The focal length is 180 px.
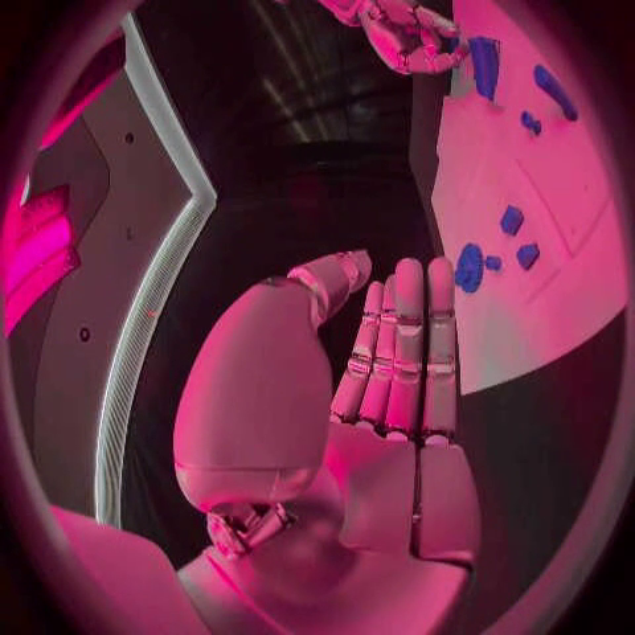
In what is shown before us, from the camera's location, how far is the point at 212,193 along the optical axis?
143.2 cm

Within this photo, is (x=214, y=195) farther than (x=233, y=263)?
Yes

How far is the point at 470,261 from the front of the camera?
8.11 inches

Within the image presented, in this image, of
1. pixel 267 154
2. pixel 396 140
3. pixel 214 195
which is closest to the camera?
pixel 396 140

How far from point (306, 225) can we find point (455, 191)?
72.9 cm

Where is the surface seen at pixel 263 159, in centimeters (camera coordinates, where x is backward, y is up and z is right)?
(-110.6, 95.5, -41.9)

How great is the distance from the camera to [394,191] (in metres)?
0.76

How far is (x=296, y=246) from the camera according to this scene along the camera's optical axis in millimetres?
848

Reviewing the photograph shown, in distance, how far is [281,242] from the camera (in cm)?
89.1

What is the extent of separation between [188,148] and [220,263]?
1.37 m

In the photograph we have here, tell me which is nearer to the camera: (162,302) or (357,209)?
(357,209)

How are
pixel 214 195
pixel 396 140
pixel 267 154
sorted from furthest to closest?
pixel 214 195
pixel 267 154
pixel 396 140

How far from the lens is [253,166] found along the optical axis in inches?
46.10

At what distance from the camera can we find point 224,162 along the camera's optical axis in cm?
125.5

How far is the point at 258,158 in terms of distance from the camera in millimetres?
1115

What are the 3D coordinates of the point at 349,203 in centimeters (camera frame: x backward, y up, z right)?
(-82.5, 46.6, 15.1)

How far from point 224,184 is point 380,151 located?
4.649 ft

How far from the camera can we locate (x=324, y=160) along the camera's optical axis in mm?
966

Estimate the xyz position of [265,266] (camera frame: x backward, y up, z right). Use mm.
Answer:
(-877, 213, -279)

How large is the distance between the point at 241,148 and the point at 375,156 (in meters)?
1.04

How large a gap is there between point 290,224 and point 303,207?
111 millimetres

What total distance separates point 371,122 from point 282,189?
63.1 cm
